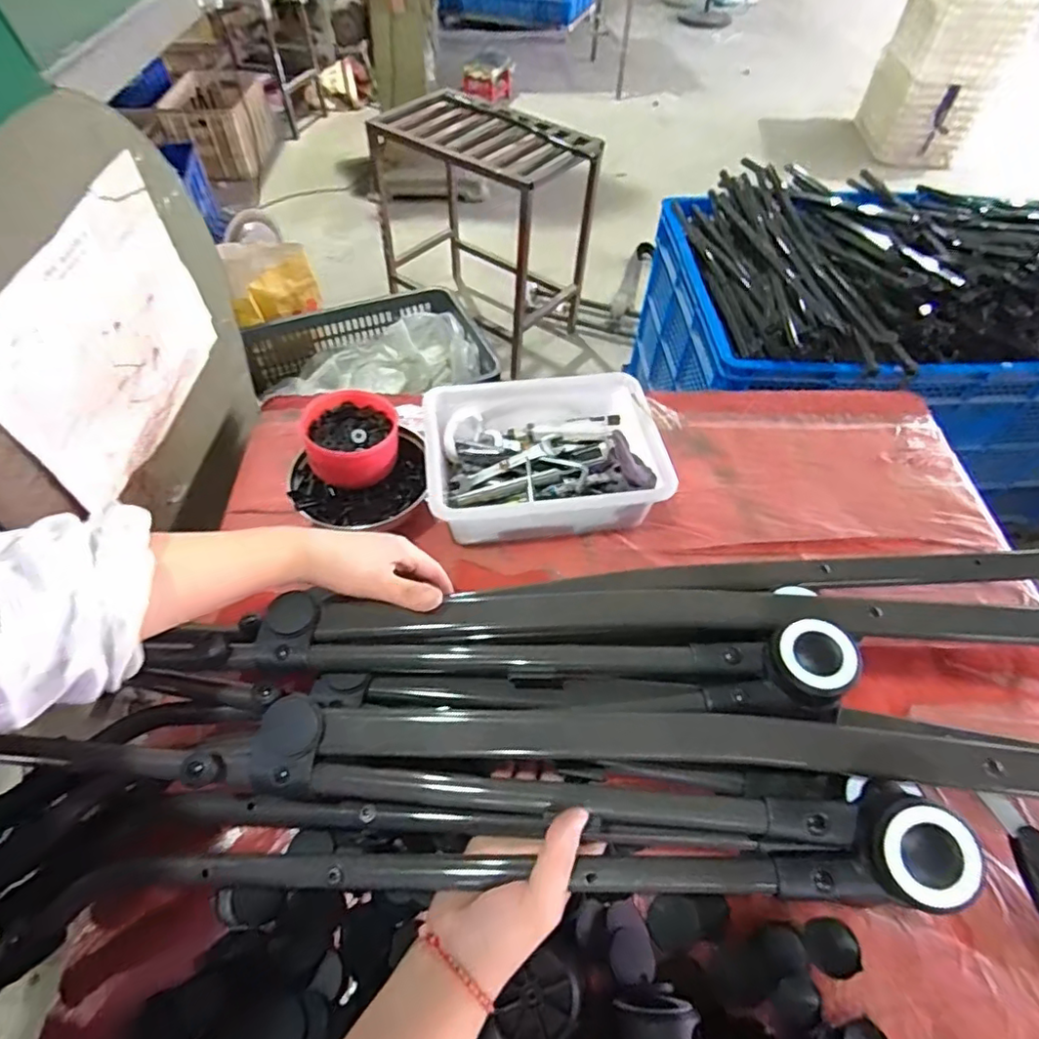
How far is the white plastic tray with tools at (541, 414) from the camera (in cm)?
64.2
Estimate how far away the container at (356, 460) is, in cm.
60.3
